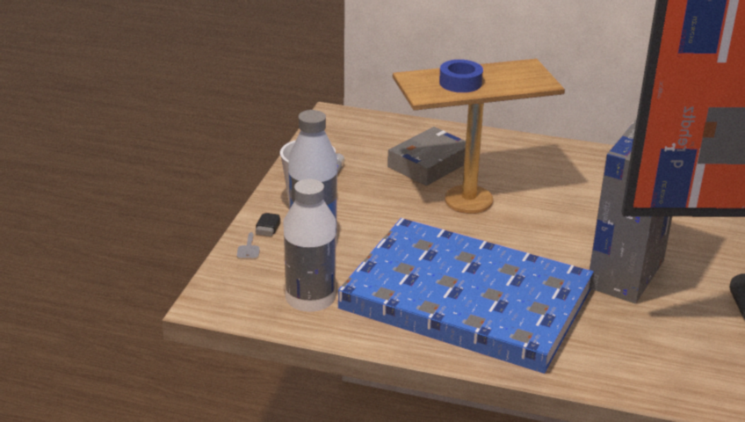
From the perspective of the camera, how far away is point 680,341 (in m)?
1.182

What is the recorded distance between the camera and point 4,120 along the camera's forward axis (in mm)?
2976

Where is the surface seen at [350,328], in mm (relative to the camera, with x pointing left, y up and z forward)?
(23, -124, 1190)

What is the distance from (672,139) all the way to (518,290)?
24.1 cm

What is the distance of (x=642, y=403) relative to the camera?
110.0cm

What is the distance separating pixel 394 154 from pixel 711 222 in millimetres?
402

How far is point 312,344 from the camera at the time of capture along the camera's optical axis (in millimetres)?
1167

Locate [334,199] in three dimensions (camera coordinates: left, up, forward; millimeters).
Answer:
(43, 13, 1273)

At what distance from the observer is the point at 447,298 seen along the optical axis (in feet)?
3.922

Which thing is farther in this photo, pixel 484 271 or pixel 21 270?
pixel 21 270

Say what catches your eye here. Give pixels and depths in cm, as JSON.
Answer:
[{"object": "key", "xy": [249, 250], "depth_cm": 130.4}]

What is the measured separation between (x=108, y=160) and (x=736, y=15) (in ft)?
6.735

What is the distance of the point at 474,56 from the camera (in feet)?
5.617

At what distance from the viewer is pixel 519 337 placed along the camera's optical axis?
3.749ft

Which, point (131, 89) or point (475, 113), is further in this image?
point (131, 89)

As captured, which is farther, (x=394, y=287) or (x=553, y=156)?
(x=553, y=156)

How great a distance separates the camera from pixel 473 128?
4.407 ft

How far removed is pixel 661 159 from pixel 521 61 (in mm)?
322
